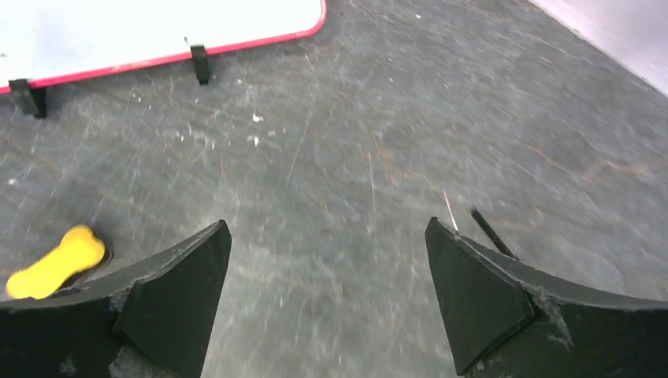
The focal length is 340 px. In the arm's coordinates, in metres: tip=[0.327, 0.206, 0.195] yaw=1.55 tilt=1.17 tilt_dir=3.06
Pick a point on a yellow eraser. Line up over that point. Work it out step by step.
Yellow eraser: at (77, 255)
Going straight down, the gripper lands at: (304, 259)
Error right in the image ~ -0.189 m
Error up in the image ~ -0.001 m
Image right, in the arm's axes = (cos(yaw), sin(yaw)) = (cos(1.55), sin(1.55)) = (0.021, 1.000)
Image up, in the arm's axes = (-sin(yaw), cos(yaw)) = (-1.000, 0.021)
Move = error right * image right + error up * image up = -0.189 * (0.021, 1.000) + (-0.001) * (-1.000, 0.021) = (-0.003, -0.189) m
Target = tip + move = (0.327, 0.206) + (-0.003, -0.189) = (0.324, 0.017) m
Distance to move = sqrt((-0.003)**2 + (-0.189)**2) = 0.189 m
Lined up already (within 0.02 m)? 0.189 >= 0.02, so no
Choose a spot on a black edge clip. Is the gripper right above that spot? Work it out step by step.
Black edge clip: at (28, 96)
Going straight down, the gripper lands at: (304, 259)
Error right in the image ~ -0.249 m
Error up in the image ~ 0.137 m
Image right, in the arm's axes = (cos(yaw), sin(yaw)) = (cos(1.55), sin(1.55)) = (0.021, 1.000)
Image up, in the arm's axes = (-sin(yaw), cos(yaw)) = (-1.000, 0.021)
Move = error right * image right + error up * image up = -0.249 * (0.021, 1.000) + 0.137 * (-1.000, 0.021) = (-0.142, -0.246) m
Target = tip + move = (0.327, 0.206) + (-0.142, -0.246) = (0.185, -0.040) m
Distance to move = sqrt((-0.142)**2 + (-0.246)**2) = 0.284 m
Lined up (within 0.02 m)? 0.284 >= 0.02, so no
